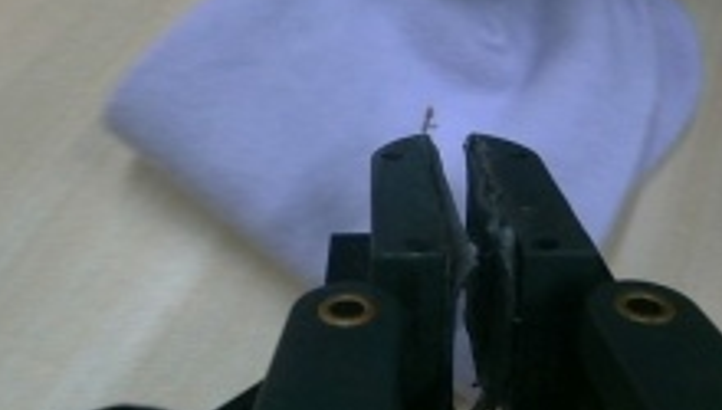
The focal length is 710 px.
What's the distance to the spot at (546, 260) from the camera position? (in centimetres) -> Roughly 6.9cm from the viewpoint.
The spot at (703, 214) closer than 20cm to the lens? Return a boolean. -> true
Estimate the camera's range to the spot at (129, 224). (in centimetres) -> Depth: 13.5cm.
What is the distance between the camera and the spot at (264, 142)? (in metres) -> The camera is 0.125m from the spot at (264, 142).
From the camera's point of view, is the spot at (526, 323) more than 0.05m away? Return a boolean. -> true
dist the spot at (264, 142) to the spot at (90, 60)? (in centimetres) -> Roughly 5.0cm.
